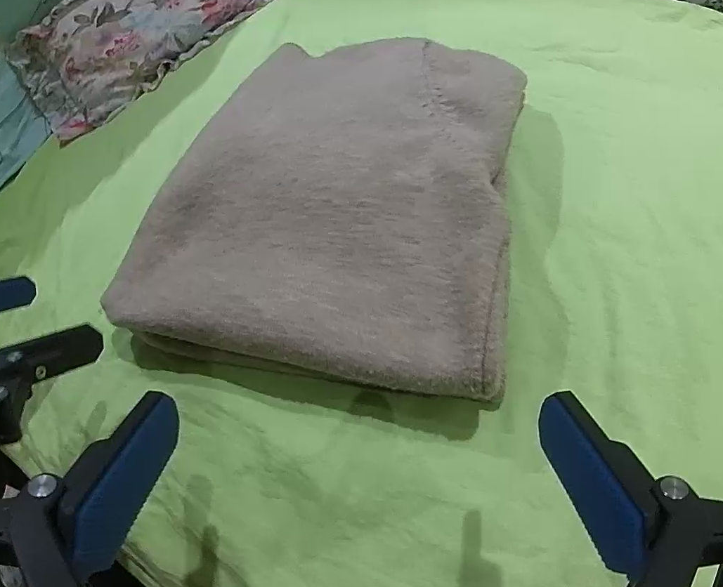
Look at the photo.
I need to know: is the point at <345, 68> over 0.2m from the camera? yes
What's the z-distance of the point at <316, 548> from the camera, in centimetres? 17.1cm
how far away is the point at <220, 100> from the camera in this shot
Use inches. 17.5in
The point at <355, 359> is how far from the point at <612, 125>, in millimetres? 269mm
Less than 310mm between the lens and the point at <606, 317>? yes
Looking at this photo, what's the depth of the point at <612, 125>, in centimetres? 27.8cm
